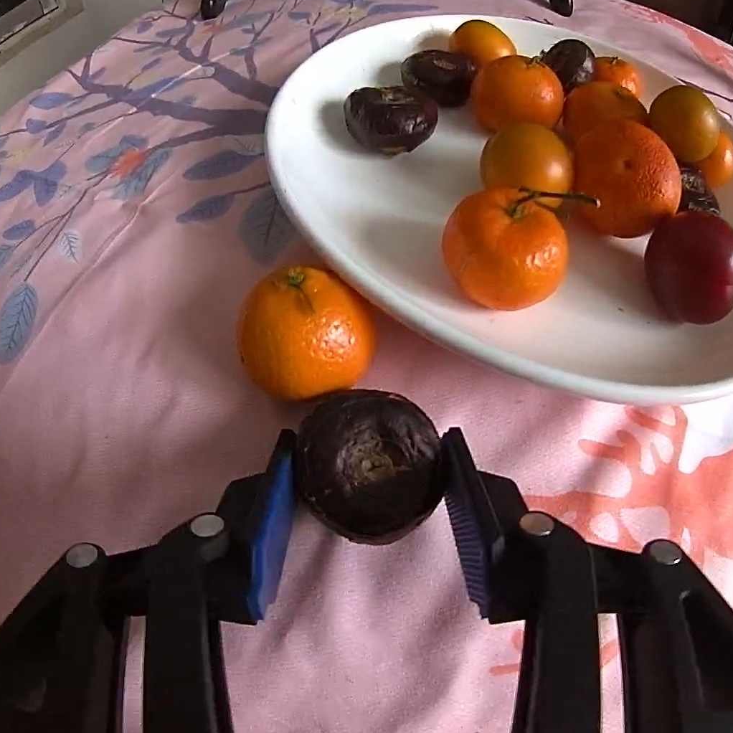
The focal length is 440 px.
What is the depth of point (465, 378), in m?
0.139
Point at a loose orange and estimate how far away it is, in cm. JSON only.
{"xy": [305, 333], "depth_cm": 11.2}
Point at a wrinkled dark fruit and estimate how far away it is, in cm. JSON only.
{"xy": [370, 462], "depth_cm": 10.5}
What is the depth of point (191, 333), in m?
0.149
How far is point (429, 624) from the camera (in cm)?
10.0
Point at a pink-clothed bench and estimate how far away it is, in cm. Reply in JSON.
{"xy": [94, 408], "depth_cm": 13.5}
